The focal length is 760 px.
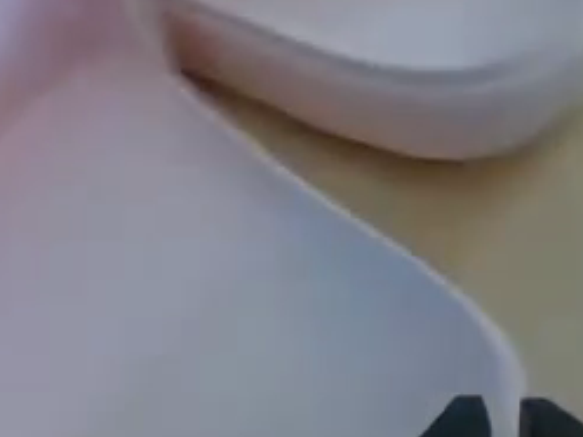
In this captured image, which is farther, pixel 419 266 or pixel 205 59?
pixel 205 59

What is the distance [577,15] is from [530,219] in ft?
0.161

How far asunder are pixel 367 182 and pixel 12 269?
83mm

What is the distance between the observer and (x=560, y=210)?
17.7 cm

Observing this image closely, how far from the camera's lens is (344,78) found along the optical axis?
0.580 ft

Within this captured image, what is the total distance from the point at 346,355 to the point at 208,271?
3.8cm

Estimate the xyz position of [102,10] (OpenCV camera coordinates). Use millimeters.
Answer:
(-44, -50, 201)

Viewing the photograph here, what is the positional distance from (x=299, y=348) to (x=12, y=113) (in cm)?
9.5

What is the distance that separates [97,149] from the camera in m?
0.196

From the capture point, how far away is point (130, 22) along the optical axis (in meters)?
0.202

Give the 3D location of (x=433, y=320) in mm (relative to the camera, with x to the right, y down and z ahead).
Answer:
(30, 21, 156)

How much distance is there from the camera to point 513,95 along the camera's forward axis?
16.9 centimetres

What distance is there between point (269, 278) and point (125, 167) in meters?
0.047

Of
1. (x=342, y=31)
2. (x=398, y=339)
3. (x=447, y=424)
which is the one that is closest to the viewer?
(x=447, y=424)

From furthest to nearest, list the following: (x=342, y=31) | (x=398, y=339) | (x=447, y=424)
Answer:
(x=342, y=31) > (x=398, y=339) > (x=447, y=424)

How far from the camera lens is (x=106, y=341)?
16.7 cm

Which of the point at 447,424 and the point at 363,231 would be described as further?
the point at 363,231

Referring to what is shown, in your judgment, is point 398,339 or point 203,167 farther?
point 203,167

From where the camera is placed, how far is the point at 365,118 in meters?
0.181

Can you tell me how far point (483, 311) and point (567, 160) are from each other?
0.051m

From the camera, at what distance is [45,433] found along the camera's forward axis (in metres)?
0.157

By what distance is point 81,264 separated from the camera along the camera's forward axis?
0.179 meters

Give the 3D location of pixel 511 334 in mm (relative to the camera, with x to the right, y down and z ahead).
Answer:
(47, 25, 158)
